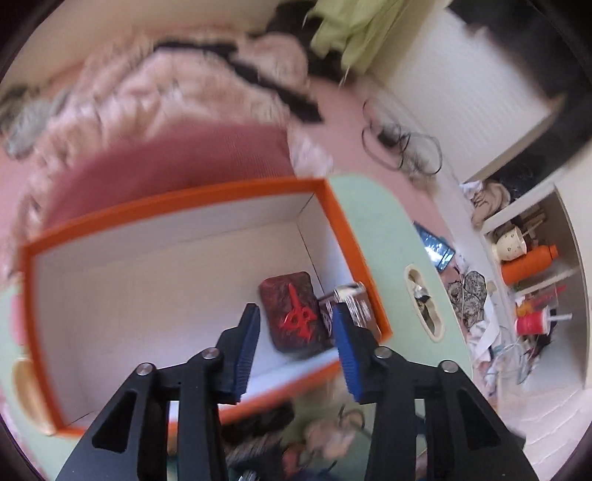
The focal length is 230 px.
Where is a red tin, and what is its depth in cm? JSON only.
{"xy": [296, 329], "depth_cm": 14.7}
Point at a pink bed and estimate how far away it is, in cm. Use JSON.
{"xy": [167, 93], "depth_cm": 29.7}
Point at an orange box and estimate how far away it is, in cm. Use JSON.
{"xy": [333, 207], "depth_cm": 16.4}
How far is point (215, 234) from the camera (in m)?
0.184
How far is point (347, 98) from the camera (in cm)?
72.1
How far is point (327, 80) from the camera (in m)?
0.744
